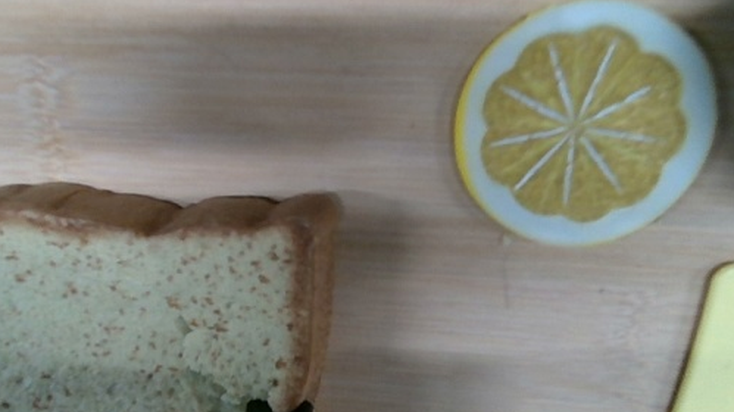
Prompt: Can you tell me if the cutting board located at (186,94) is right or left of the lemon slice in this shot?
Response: left

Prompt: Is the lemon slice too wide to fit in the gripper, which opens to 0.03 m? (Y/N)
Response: Y

